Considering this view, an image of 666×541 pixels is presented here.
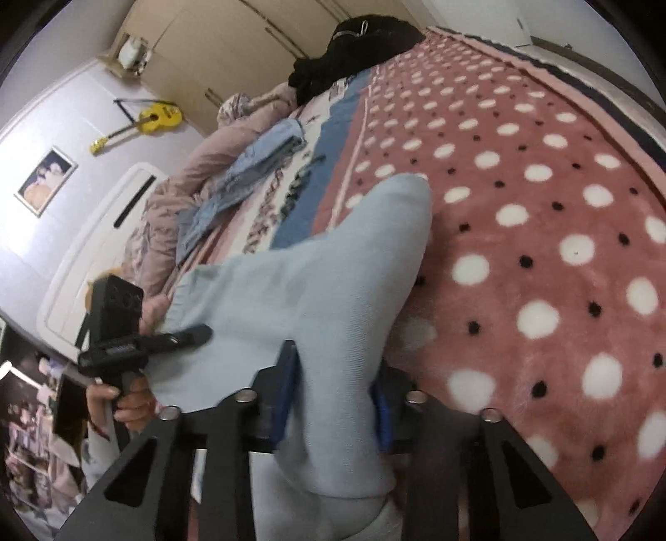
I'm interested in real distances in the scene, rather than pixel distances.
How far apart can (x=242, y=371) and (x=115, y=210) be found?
1889mm

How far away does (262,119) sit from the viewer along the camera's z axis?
2.848 ft

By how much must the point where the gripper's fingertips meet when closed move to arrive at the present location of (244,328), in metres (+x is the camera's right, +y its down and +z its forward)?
(-0.068, 0.001, 0.070)

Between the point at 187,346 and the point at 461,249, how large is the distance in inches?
9.67

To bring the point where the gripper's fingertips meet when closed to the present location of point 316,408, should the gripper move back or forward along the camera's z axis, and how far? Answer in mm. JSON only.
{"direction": "back", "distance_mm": 39}

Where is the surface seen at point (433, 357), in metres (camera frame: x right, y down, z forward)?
(0.050, 0.035, 0.110)

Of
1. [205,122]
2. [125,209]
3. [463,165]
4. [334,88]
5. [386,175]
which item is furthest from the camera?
[205,122]

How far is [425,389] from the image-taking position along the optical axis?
0.10 m

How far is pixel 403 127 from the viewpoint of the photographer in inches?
9.61

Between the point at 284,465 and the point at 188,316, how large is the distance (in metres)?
0.20

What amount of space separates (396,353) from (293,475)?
0.08 meters

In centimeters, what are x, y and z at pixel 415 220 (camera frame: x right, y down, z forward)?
(4.3, -3.0, 11.6)

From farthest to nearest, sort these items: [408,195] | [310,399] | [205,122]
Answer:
[205,122], [408,195], [310,399]

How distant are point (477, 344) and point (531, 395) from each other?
0.04 m

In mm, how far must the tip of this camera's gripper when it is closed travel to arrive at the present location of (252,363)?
73

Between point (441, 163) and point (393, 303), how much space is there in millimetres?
135

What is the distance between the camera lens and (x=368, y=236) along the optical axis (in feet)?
0.37

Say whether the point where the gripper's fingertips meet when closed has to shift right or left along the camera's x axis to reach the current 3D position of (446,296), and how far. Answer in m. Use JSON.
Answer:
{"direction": "right", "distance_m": 0.060}

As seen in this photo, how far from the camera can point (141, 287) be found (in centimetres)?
75.5

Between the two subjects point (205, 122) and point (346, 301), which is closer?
point (346, 301)

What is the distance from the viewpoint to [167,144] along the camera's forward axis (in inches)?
69.58

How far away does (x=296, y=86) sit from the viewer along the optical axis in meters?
0.89

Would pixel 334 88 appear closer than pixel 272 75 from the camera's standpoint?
Yes

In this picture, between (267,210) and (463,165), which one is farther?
(267,210)

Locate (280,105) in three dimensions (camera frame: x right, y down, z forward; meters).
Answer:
(-0.196, -0.760, 0.893)

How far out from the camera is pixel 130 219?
1366 mm

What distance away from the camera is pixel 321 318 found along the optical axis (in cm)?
10.9
